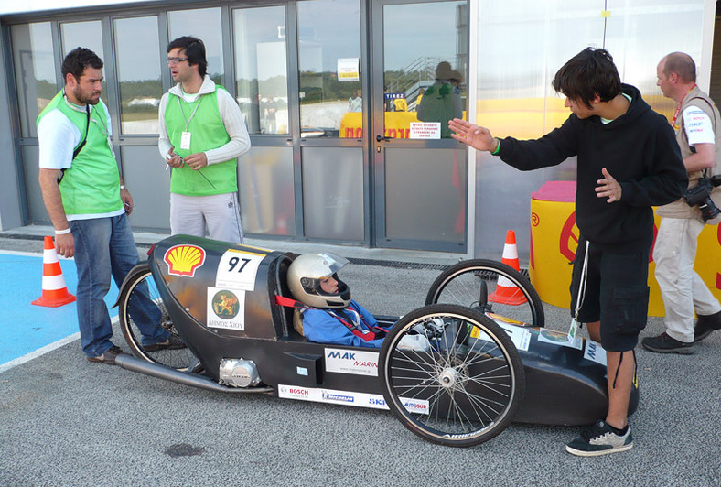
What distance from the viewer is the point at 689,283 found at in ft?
13.9

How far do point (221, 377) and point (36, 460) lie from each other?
39.0 inches

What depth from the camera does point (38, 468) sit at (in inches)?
123

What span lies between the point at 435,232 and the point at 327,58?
2360mm

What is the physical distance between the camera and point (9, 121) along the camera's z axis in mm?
9008

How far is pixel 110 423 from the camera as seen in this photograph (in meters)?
3.55

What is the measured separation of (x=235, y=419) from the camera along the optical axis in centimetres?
357

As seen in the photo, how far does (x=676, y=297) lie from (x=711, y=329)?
0.45 m

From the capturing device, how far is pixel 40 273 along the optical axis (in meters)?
6.78

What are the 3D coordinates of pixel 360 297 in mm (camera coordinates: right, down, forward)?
(4, 481, 5773)

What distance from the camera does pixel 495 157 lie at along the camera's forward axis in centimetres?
645

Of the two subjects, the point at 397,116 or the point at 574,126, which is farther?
the point at 397,116

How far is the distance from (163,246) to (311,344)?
44.2 inches

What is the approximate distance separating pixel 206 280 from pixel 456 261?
3.71 meters

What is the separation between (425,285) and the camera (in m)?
6.07

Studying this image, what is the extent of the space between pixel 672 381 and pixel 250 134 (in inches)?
220

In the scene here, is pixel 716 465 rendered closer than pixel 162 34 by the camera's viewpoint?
Yes

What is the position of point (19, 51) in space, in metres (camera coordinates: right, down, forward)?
(-4.78, -2.69, 9.01)

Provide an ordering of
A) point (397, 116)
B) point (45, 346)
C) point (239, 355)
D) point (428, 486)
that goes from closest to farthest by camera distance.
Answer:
point (428, 486), point (239, 355), point (45, 346), point (397, 116)

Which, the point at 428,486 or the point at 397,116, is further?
the point at 397,116

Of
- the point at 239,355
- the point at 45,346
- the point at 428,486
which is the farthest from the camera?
the point at 45,346

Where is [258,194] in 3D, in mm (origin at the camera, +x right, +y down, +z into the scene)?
(-1271, -610, 8000)

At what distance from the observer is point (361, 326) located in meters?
3.78
